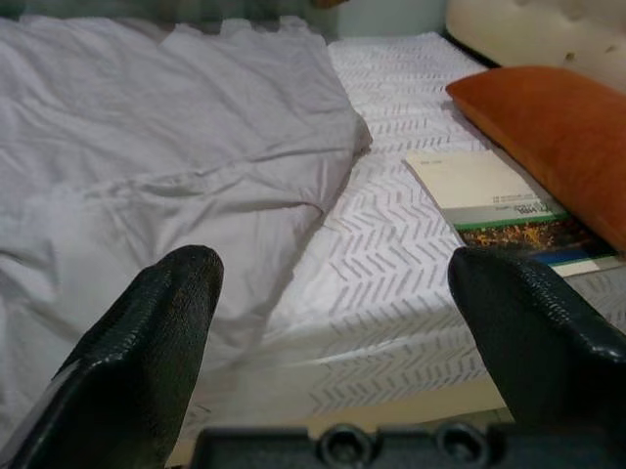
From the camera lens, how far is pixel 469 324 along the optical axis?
0.098 meters

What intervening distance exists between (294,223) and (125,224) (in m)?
0.178

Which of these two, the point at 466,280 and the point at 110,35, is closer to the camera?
the point at 466,280

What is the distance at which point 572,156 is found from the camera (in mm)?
536

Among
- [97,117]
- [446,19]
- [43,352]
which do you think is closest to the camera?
[43,352]

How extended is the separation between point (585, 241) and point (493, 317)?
546 mm

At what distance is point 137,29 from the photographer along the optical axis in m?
0.963

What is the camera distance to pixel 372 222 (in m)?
0.525

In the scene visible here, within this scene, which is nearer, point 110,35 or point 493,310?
point 493,310

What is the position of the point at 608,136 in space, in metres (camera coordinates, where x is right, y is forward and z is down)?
(0.394, 0.528, -0.128)

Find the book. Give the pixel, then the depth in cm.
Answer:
(479, 185), 60.2 cm

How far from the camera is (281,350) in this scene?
1.411 ft

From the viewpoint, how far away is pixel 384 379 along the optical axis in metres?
0.507

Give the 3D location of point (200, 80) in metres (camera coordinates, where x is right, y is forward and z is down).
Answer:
(-0.229, 0.799, -0.306)

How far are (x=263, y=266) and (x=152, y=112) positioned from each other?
0.439 m

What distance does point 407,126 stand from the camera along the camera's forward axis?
74.6 cm

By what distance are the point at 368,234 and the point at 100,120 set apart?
493mm

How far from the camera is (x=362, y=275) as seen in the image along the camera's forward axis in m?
0.466
